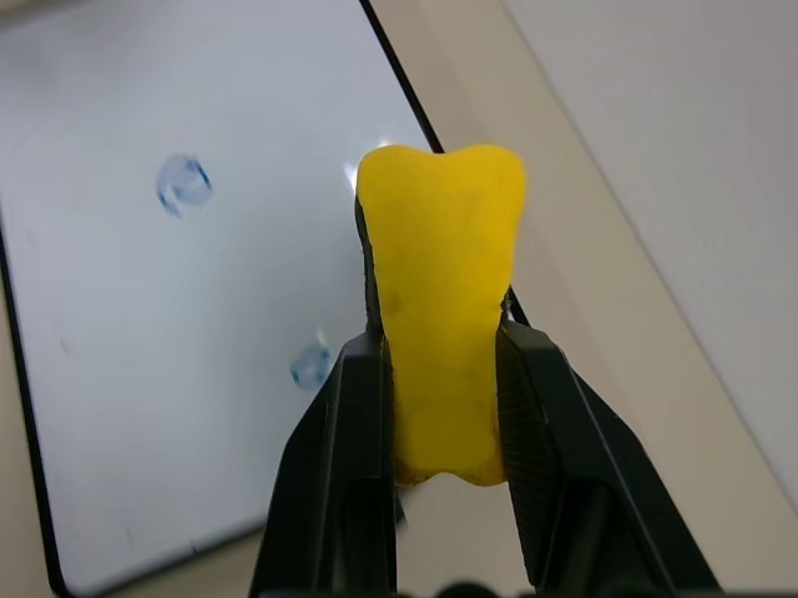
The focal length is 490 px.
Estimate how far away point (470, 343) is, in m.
0.090
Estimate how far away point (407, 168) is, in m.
0.097
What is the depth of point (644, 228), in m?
0.239
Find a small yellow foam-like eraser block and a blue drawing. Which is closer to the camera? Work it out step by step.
Small yellow foam-like eraser block: at (442, 212), depth ≈ 9.4 cm
Blue drawing: at (183, 187), depth ≈ 20.7 cm
Depths: 9.4 < 20.7
Answer: small yellow foam-like eraser block
